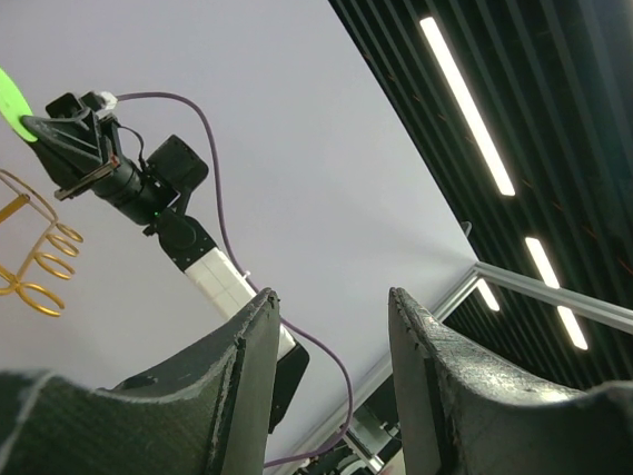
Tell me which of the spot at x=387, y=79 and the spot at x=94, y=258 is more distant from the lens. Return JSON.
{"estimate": "spot at x=387, y=79"}

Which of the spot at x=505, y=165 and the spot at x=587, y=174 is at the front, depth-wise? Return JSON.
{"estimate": "spot at x=587, y=174"}

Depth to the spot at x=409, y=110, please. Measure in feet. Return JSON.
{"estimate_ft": 10.2}

